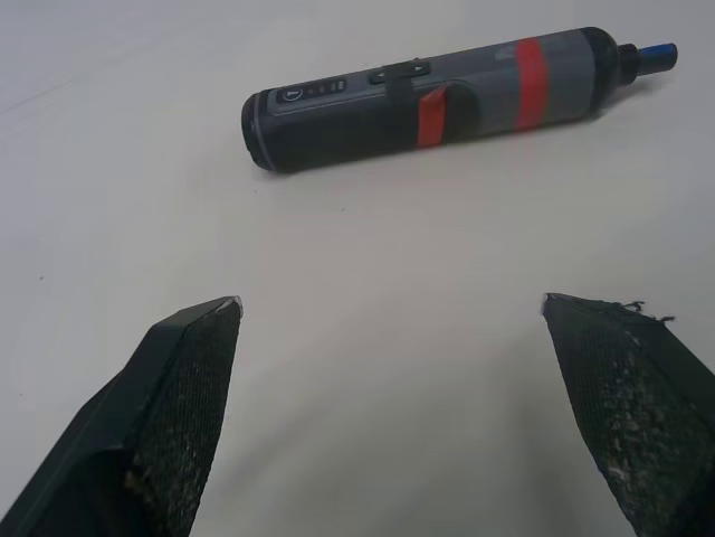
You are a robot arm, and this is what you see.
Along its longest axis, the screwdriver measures 17.0 centimeters.
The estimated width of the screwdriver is 3.2 centimeters.
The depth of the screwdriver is 16.4 centimeters.
